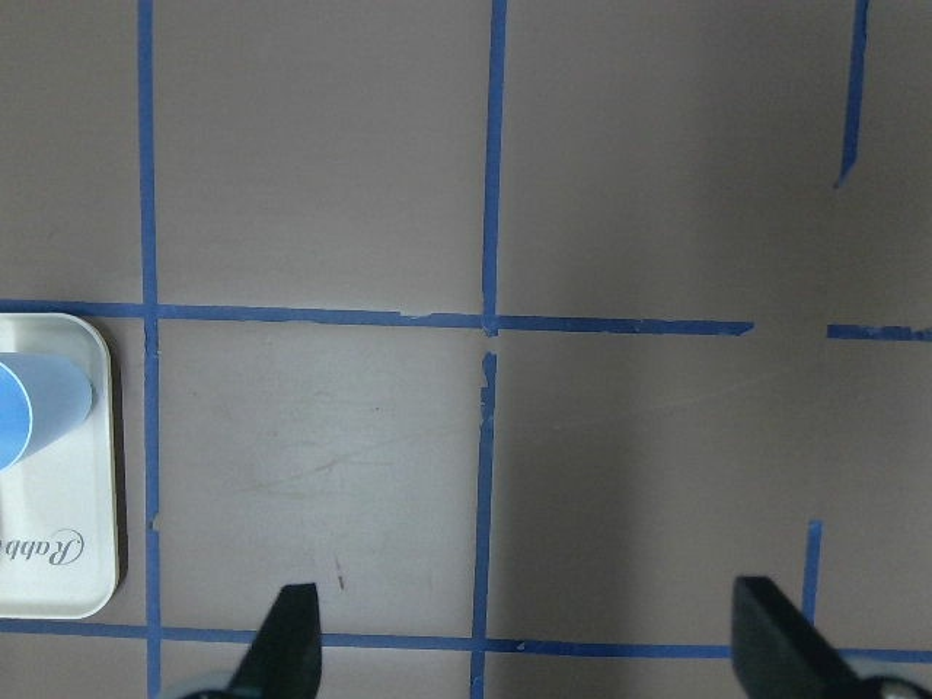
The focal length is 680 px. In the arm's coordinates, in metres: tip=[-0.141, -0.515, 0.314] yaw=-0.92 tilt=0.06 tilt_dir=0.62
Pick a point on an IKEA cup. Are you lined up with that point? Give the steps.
IKEA cup: pixel (44, 389)
Where the gripper would land: (490, 408)
Error right in the picture ~ -0.277 m
Error up in the picture ~ 0.025 m
Picture right, in the arm's axes = (cos(yaw), sin(yaw)) = (cos(-0.92), sin(-0.92)) = (0.606, -0.796)
Picture up, in the arm's axes = (-sin(yaw), cos(yaw)) = (0.796, 0.606)
Move = error right * picture right + error up * picture up = -0.277 * (0.606, -0.796) + 0.025 * (0.796, 0.606) = (-0.148, 0.236) m
Goal = tip + move = (-0.141, -0.515) + (-0.148, 0.236) = (-0.289, -0.279) m
Length of the move = sqrt((-0.148)**2 + 0.236**2) = 0.279 m
Lined up (within 0.02 m)? 0.279 >= 0.02, so no
